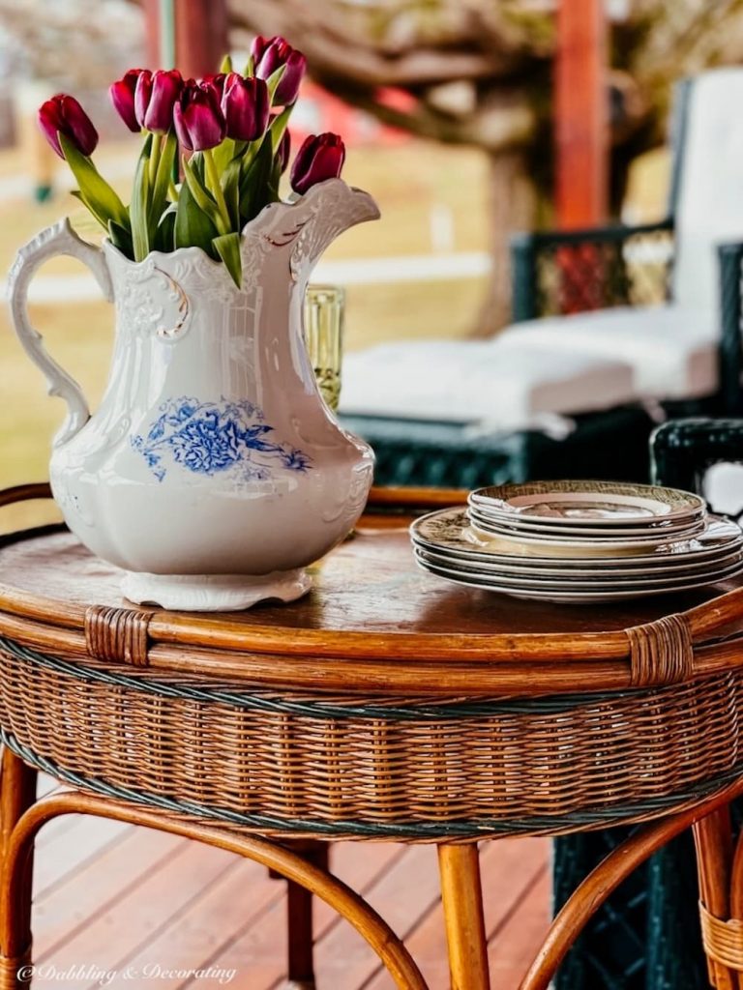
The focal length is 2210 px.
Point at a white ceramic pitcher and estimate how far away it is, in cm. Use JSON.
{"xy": [205, 414], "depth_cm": 161.4}
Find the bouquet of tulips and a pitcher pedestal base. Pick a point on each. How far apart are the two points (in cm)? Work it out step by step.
Bouquet of tulips: pixel (208, 147), depth ≈ 155.0 cm
Pitcher pedestal base: pixel (214, 589), depth ≈ 164.2 cm
Difference across the image ≈ 31.4 cm
Depth difference = 164.2 - 155.0 = 9.2 cm
Distance = √(difference across the image² + depth difference²) = √(31.4² + 9.2²) = 32.7 cm
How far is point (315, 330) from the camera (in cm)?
188.9
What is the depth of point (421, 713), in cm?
151.3
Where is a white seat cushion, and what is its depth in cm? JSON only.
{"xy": [481, 382], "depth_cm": 324.0}
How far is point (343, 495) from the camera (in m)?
1.655
